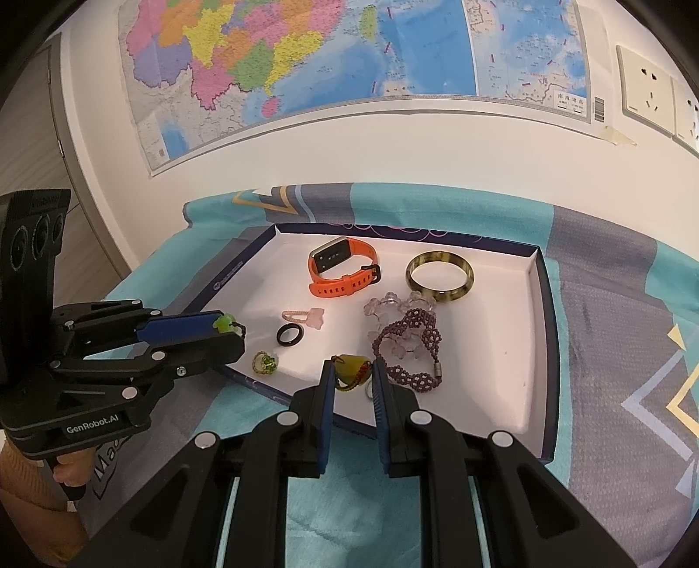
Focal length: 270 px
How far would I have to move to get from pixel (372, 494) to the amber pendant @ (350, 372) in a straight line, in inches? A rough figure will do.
roughly 3 in
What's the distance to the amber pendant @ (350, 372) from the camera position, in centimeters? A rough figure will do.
That's 12 cm.
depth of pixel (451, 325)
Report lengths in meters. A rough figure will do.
I'd say 0.19 m.
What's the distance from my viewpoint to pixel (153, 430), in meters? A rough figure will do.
0.16 m.
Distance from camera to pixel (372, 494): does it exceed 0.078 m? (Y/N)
Y
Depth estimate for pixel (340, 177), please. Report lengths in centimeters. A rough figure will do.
34 cm.
